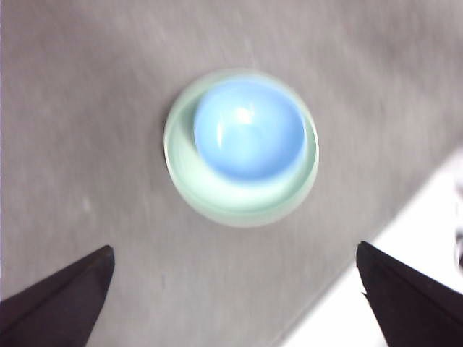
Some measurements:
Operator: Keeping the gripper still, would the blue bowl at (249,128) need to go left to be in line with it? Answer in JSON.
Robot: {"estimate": true}
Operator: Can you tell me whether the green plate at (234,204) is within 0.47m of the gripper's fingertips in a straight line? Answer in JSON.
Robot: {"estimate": true}
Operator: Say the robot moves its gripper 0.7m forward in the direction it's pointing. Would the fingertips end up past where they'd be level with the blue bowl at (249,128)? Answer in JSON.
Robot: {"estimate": true}
